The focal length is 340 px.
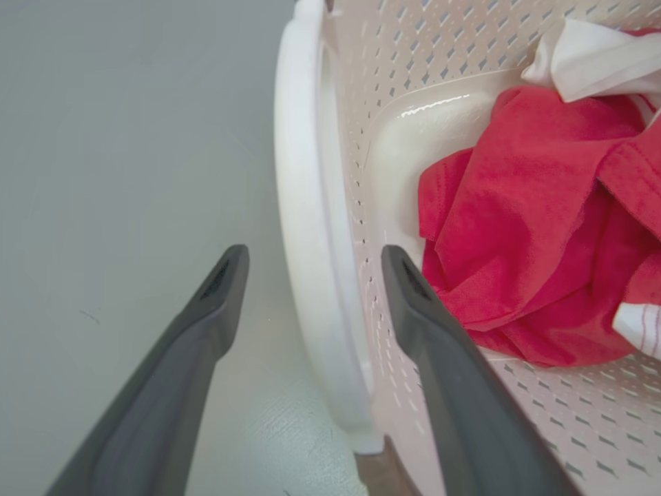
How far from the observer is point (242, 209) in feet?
0.744

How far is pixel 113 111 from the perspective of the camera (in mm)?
225

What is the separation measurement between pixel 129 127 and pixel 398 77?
187 mm

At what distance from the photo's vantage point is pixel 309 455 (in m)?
0.233

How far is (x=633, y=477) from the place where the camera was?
0.125 m

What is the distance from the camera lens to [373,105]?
0.618 feet

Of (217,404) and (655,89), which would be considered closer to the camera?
(655,89)

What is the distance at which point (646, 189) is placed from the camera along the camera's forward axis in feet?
0.461

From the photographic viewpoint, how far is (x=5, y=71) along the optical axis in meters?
0.224

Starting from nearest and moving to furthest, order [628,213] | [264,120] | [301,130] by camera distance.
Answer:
[301,130]
[628,213]
[264,120]

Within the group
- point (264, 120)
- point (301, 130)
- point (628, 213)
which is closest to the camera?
point (301, 130)

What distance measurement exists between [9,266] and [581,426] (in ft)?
1.213

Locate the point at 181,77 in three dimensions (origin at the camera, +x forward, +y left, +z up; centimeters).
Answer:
(22.3, 10.5, 12.1)

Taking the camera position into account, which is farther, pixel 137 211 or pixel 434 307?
pixel 137 211

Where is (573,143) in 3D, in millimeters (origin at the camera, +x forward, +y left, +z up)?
(160, -113, 49)

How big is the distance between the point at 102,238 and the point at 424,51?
0.790ft

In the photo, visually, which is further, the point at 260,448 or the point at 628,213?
the point at 260,448

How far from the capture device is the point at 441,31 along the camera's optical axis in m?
0.167

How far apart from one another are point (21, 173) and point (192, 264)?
15.3 cm

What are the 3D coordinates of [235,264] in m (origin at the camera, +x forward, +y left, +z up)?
(0.096, 0.028, -0.005)

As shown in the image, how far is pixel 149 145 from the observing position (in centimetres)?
22.6

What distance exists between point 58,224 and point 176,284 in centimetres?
10.3

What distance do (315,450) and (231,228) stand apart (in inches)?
6.46
